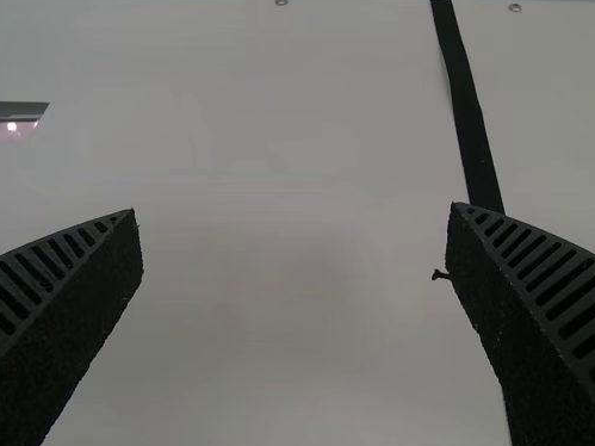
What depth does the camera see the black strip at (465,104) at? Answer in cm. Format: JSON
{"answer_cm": 39.5}

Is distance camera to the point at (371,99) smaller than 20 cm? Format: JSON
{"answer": false}

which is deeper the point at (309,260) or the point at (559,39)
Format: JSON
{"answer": "point at (559,39)"}

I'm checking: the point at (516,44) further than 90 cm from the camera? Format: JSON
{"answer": false}

